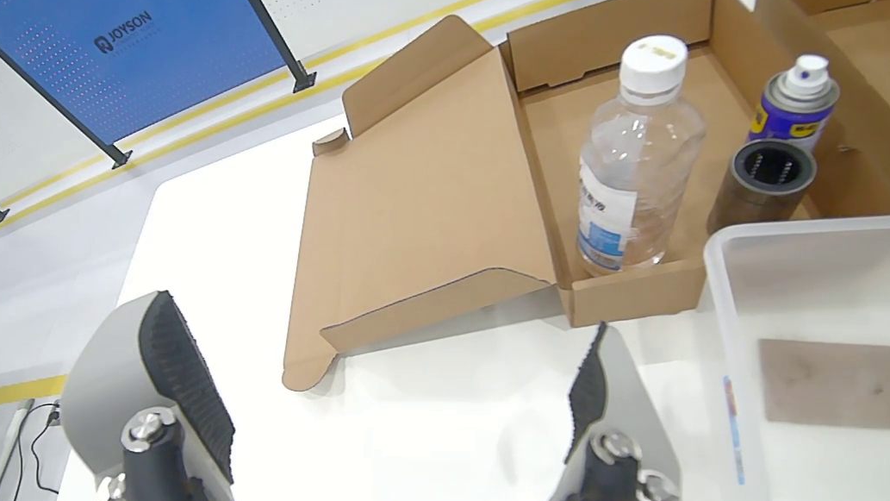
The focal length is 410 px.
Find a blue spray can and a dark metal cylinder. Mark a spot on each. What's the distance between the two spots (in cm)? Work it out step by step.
Blue spray can: pixel (794, 109), depth ≈ 25.2 cm
Dark metal cylinder: pixel (762, 184), depth ≈ 26.0 cm
Offset in the image plane ≈ 5.3 cm
Depth offset = 26.0 - 25.2 = 0.8 cm
Total distance = sqrt(offset in the image plane^2 + depth offset^2) = sqrt(5.3^2 + 0.8^2) = 5.4 cm
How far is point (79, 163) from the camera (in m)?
2.808
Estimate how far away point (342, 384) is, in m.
0.391
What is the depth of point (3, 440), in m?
1.761
